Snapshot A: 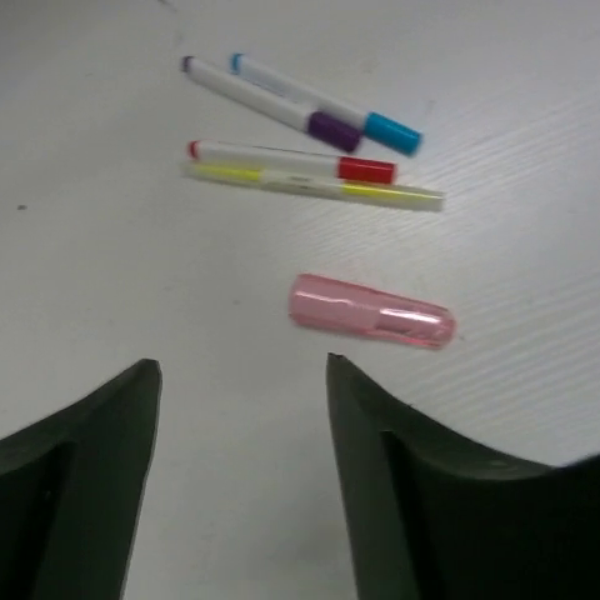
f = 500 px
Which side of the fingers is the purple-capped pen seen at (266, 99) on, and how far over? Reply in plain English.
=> The sideways correction needed to align the end effector with the purple-capped pen seen at (266, 99) is 0.010 meters right.
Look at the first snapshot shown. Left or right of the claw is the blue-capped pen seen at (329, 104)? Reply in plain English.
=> In the photo, the blue-capped pen seen at (329, 104) is found to the right of the gripper.
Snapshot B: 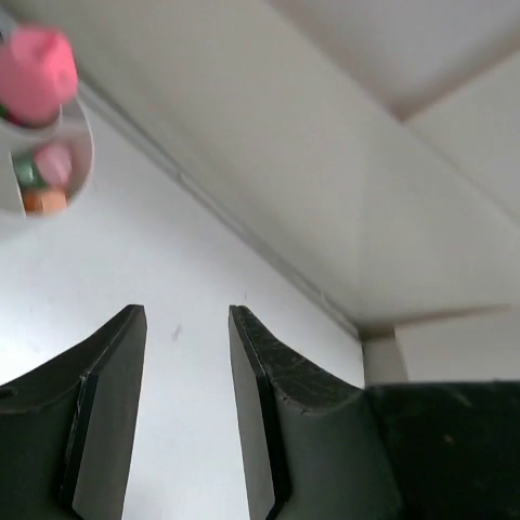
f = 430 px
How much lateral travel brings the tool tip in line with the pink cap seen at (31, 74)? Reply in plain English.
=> Compared with the fingertips, the pink cap seen at (31, 74) sits off to the side by 0.085 meters left.
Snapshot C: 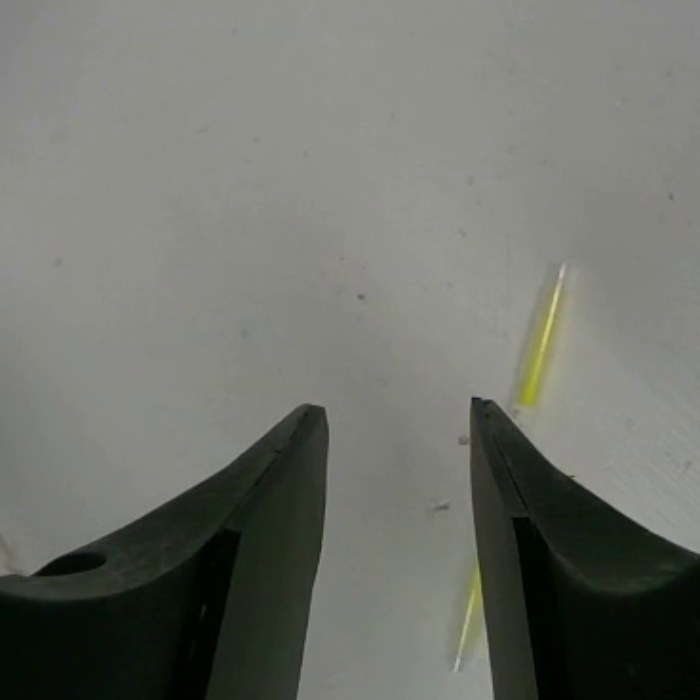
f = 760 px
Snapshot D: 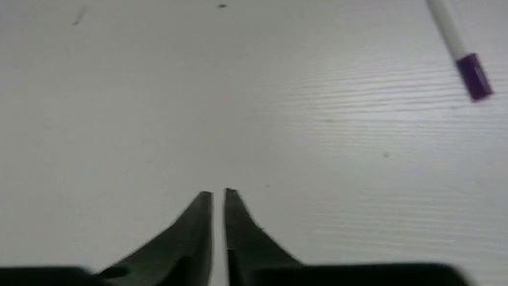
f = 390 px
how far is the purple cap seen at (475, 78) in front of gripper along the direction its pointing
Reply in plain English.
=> The purple cap seen at (475, 78) lies ahead of the gripper tips, along the gripper axis, by 0.121 meters.
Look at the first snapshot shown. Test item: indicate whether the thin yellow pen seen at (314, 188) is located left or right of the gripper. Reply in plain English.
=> For alignment with the thin yellow pen seen at (314, 188), the direction of travel is right.
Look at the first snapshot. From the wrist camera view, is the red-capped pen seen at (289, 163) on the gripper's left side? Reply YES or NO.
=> NO
